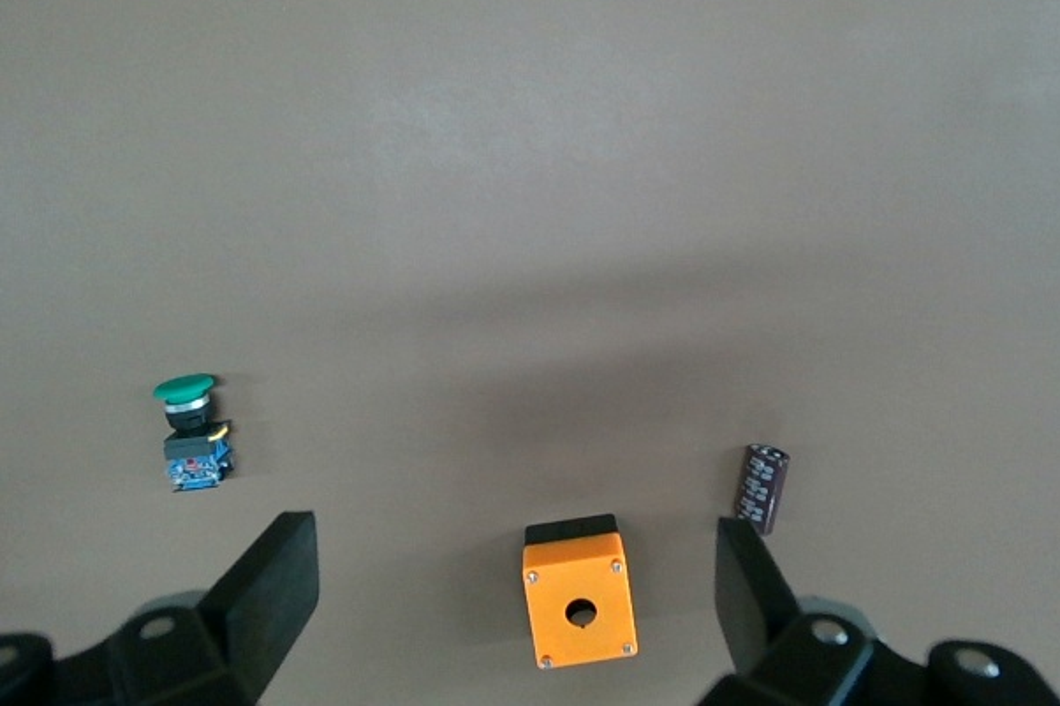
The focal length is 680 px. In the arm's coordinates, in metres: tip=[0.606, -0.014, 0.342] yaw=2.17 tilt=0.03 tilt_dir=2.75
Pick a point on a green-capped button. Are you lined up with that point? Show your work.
Green-capped button: pixel (182, 389)
Spot straight below the gripper: (536, 320)
Error right in the picture: about -0.248 m
Error up in the picture: about -0.041 m
Picture right, in the arm's axes = (cos(yaw), sin(yaw)) = (cos(2.17), sin(2.17)) = (-0.564, 0.826)
Picture up, in the arm's axes = (-sin(yaw), cos(yaw)) = (-0.826, -0.564)
Move = error right * picture right + error up * picture up = -0.248 * (-0.564, 0.826) + (-0.041) * (-0.826, -0.564) = (0.174, -0.182) m
New position = tip + move = (0.606, -0.014) + (0.174, -0.182) = (0.780, -0.196) m
Distance to move = sqrt(0.174^2 + (-0.182)^2) = 0.252 m
Lined up (within 0.02 m)? 0.252 >= 0.02, so no
